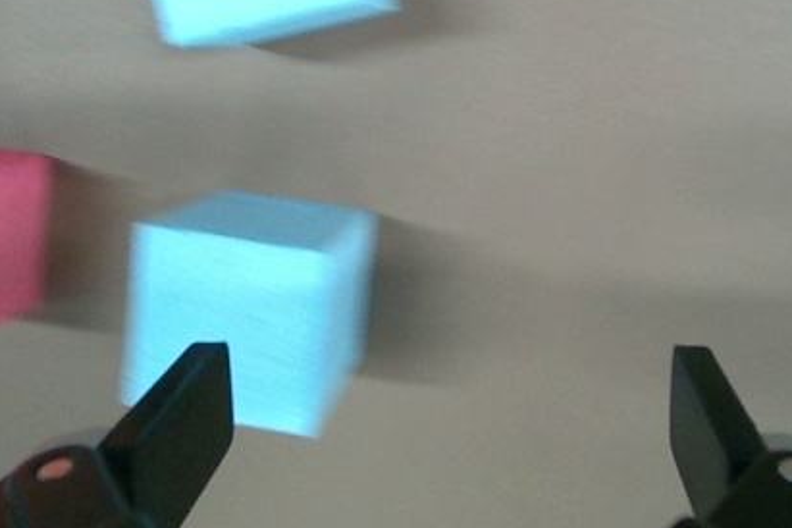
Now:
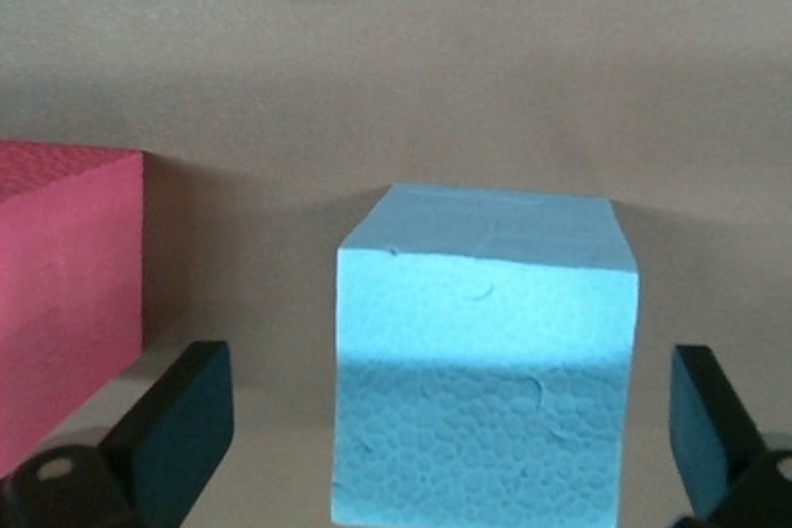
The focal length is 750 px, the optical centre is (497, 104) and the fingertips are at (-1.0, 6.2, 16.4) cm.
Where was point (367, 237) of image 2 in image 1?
[166, 219]
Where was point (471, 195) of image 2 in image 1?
[269, 200]
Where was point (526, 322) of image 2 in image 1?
[256, 280]
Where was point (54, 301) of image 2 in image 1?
out of view
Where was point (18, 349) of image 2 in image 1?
out of view
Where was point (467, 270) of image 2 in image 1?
[221, 244]
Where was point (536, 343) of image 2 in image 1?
[262, 295]
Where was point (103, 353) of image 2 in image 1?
[9, 295]
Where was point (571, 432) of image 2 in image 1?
[284, 355]
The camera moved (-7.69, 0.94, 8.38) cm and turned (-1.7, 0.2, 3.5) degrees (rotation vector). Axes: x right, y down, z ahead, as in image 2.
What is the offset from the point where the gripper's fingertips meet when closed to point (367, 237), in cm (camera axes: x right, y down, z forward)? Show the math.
In image 1: (166, 219)
Lens distortion: small
Corrected for the turn = (166, 219) rotated by (1.7, -0.2, -3.5) degrees = (171, 216)
Shift in x = 171 − 367 = -196 px
Pixels from centre = 171 − 497 = -326 px
Depth = (focal length × move right − pixels from centre × move ahead) ÷ shift = (750 × (-7.69) − (-326) × 8.38) ÷ (-196) = (-5767.5 − (-2731.88)) ÷ (-196) = -3035.62 ÷ (-196) = 15.5 cm
Right of the camera = (x − centre x) × depth ÷ focal length = (367 − 497) × 15.5 ÷ 750 = -2.7 cm
Down from the camera = (y − centre y) × depth ÷ focal length = (237 − 104) × 15.5 ÷ 750 = 2.7 cm
From the fingertips = (right, down, depth) − fingertips = (-2.7, 2.7, 15.5) − (-1.0, 6.2, 16.4) = (-1.7, -3.5, -0.9) cm
Between the fingers? no
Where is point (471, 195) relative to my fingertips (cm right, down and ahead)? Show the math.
In image 1: (269, 200)
Lens distortion: small
Corrected for the turn = (269, 200) rotated by (1.7, -0.2, -3.5) degrees = (273, 191)
Shift in x = 273 − 471 = -198 px
Pixels from centre = 273 − 497 = -224 px
Depth = (focal length × move right − pixels from centre × move ahead) ÷ shift = (750 × (-7.69) − (-224) × 8.38) ÷ (-198) = (-5767.5 − (-1877.12)) ÷ (-198) = -3890.38 ÷ (-198) = 19.6 cm
Right of the camera = (x − centre x) × depth ÷ focal length = (471 − 497) × 19.6 ÷ 750 = -0.7 cm
Down from the camera = (y − centre y) × depth ÷ focal length = (195 − 104) × 19.6 ÷ 750 = 2.4 cm
From the fingertips = (right, down, depth) − fingertips = (-0.7, 2.4, 19.6) − (-1.0, 6.2, 16.4) = (0.3, -3.8, 3.2) cm
Between the fingers? no
